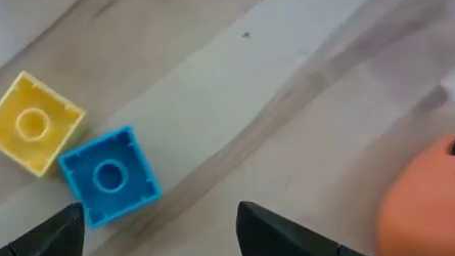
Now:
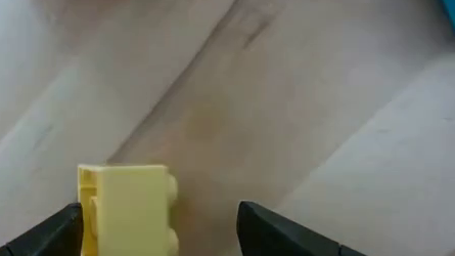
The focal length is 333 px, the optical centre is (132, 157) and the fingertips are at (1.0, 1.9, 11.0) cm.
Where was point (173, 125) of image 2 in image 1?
[39, 61]
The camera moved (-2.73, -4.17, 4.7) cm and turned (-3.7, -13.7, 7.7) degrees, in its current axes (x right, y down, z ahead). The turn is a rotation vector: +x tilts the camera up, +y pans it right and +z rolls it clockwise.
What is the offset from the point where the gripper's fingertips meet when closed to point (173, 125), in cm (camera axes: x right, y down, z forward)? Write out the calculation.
Match in image 1: (39, 61)
Lens distortion: small
With the camera's turn undone = (39, 61) rotated by (3.7, 13.7, -7.7) degrees = (107, 50)
Parallax in y = 50 - 125 = -75 px
Pixels from centre = 50 - 157 = -107 px
Depth = (focal length * move down - pixels from centre * move ahead) / parallax = (333 * (-4.17) - (-107) * 4.7) / (-75) = (-1388.61 - (-502.9)) / (-75) = -885.71 / (-75) = 11.8 cm
Right of the camera = (x - centre x) * depth / focal length = (173 - 132) * 11.8 / 333 = 1.5 cm
Down from the camera = (y - centre y) * depth / focal length = (125 - 157) * 11.8 / 333 = -1.1 cm
Offset = (right, down, depth) - fingertips = (1.5, -1.1, 11.8) - (1.0, 1.9, 11.0) = (0.5, -3.0, 0.8) cm
Is that point where the fingertips would close? no
